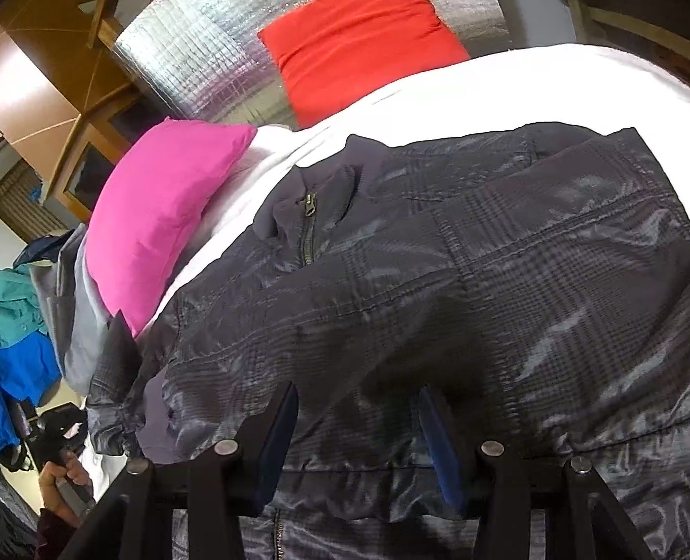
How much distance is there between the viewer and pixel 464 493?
58 mm

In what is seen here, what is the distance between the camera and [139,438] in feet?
0.746

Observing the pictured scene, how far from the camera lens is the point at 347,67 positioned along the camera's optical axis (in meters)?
0.538

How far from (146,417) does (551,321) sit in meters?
0.339

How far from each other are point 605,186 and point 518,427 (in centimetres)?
13.7

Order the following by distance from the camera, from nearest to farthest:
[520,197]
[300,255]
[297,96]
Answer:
[520,197]
[300,255]
[297,96]

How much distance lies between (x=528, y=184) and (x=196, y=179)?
0.405 meters

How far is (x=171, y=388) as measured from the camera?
0.205 metres

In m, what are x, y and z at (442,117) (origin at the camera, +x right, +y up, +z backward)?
(0.110, 0.189, -0.311)

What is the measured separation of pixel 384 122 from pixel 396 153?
0.137 metres

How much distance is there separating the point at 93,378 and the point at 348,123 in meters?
0.499

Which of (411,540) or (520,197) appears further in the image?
(520,197)

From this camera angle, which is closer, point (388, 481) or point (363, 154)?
point (388, 481)

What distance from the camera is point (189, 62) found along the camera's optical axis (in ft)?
2.209

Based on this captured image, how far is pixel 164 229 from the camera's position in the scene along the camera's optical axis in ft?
1.298

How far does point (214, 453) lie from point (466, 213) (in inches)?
6.92

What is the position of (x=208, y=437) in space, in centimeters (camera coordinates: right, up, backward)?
(-8.8, -9.8, -16.6)

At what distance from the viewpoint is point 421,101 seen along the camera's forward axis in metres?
0.370

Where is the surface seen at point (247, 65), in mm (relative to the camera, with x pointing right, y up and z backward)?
(-280, 625, -712)

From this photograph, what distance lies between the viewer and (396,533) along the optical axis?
101mm

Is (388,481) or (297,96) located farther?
(297,96)

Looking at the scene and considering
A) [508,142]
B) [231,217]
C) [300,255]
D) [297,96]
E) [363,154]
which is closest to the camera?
[508,142]

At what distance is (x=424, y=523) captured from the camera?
9.9 cm
